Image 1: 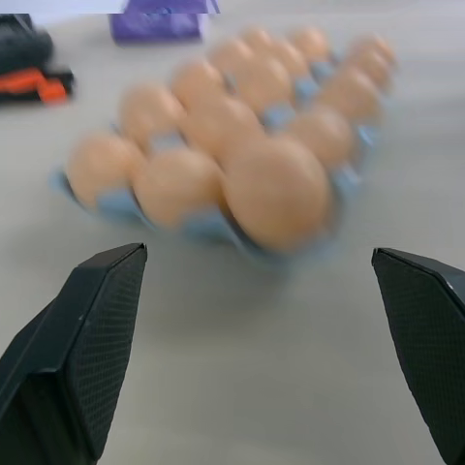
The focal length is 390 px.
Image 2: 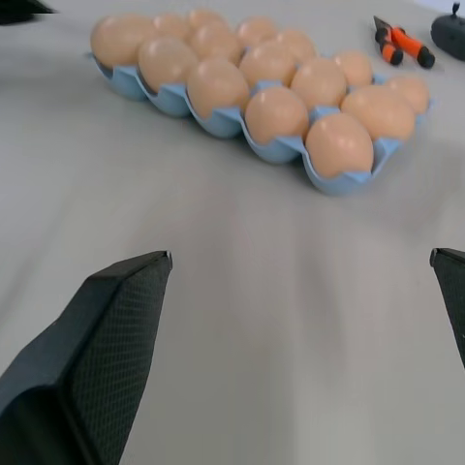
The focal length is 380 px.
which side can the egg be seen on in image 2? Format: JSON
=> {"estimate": "right"}
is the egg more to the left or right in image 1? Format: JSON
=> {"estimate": "left"}
